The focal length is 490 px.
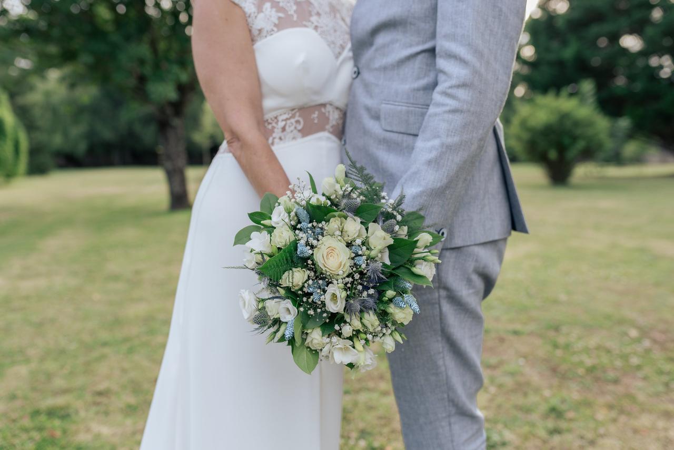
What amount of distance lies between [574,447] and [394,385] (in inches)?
71.9

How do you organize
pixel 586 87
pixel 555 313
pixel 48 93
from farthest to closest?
pixel 48 93
pixel 586 87
pixel 555 313

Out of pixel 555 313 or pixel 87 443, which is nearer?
pixel 87 443

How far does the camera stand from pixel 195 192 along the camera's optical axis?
1955 cm

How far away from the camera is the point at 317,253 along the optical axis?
3.86ft

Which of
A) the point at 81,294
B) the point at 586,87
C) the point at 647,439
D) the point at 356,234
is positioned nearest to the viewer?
the point at 356,234

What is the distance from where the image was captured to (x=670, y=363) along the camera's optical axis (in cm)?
389

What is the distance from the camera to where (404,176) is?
4.59 feet

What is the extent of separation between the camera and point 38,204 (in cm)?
1738

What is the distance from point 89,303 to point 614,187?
60.6 feet

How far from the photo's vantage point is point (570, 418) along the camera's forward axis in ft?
10.3

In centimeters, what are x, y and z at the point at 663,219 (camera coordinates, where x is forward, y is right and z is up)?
(1079, 719, 11)

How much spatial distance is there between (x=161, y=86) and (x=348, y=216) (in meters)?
10.2

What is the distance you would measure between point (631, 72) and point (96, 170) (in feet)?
131

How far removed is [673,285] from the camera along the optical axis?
6047mm

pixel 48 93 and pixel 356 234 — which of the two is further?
pixel 48 93

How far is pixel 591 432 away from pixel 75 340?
444cm

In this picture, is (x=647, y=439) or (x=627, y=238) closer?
(x=647, y=439)

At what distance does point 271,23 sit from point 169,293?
5156 millimetres

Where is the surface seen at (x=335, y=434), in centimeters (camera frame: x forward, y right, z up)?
(187, -1, -80)

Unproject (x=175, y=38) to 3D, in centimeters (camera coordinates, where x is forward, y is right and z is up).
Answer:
(1161, -383, 440)

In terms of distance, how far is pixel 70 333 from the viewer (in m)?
4.90

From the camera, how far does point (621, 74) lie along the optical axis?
87.7 feet
